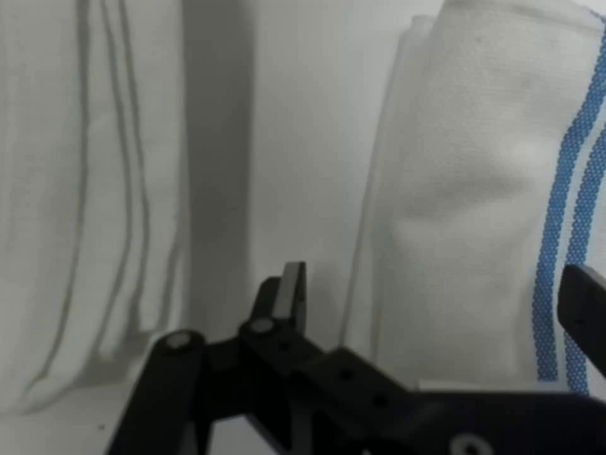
> Which would the camera see as farther away: the point at (502, 360) or the point at (101, 335)?
the point at (502, 360)
> Has the point at (483, 69) got more than 32 centimetres of space between it and the camera? Yes or no?
no
> What distance separates the point at (127, 228) from the camera? No need to be exact. Write numbers in words.
thirteen centimetres
> how far between the point at (370, 399) and the point at (127, 228)
No need to be exact. Write numbers in words.
eight centimetres
